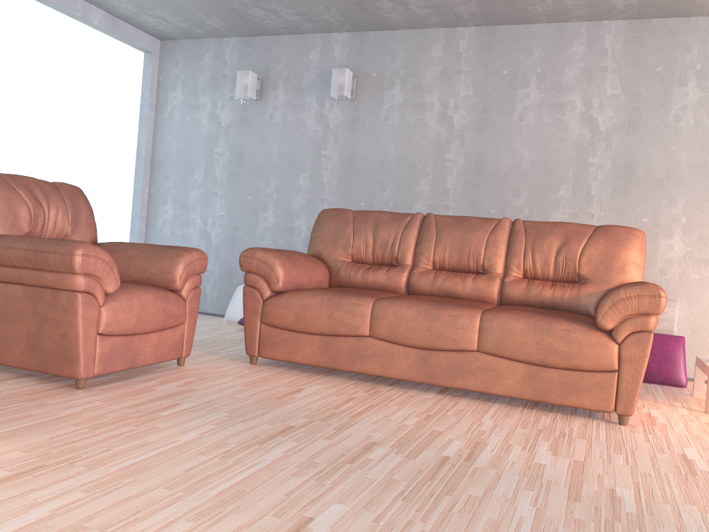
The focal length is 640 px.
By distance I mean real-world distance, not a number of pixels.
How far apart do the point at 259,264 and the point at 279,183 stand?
6.75 feet

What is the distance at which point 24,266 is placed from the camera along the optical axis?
2672 mm

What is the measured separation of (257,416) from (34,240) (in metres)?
1.19

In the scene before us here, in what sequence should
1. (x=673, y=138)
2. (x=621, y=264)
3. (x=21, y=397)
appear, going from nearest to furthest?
(x=21, y=397) → (x=621, y=264) → (x=673, y=138)

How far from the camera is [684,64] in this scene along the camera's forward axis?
4332 mm

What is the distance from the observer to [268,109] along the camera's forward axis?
5.49 metres

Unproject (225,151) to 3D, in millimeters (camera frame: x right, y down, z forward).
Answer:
(-1141, -1017, 5641)

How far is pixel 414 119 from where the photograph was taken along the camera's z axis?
16.5 feet

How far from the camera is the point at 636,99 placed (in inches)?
175

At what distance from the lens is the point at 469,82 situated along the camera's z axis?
16.0 feet

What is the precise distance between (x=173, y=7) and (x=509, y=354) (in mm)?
3832

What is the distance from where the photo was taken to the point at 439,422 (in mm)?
2654

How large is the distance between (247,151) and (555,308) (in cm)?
313

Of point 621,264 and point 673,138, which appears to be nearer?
point 621,264

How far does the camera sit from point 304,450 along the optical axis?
214 centimetres

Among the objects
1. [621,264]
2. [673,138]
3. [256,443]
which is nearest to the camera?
[256,443]

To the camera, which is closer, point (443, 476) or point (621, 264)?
point (443, 476)

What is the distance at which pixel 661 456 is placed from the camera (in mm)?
2433

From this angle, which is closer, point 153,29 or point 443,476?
point 443,476

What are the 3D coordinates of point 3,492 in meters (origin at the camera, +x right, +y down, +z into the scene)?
(-0.88, 0.57, 1.61)

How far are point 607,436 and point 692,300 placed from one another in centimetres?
212

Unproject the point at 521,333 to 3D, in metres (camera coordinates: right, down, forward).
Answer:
(0.79, 0.32, 2.99)

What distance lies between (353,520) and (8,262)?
75.9 inches
